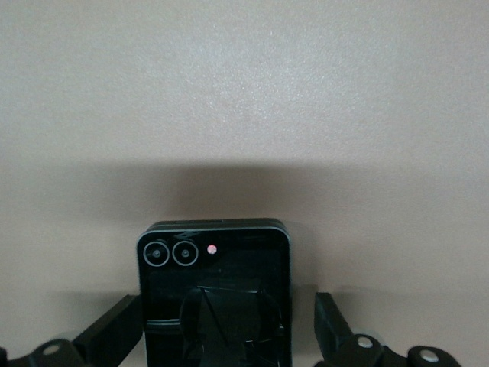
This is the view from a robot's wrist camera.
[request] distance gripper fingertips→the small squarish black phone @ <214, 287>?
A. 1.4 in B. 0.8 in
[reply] A
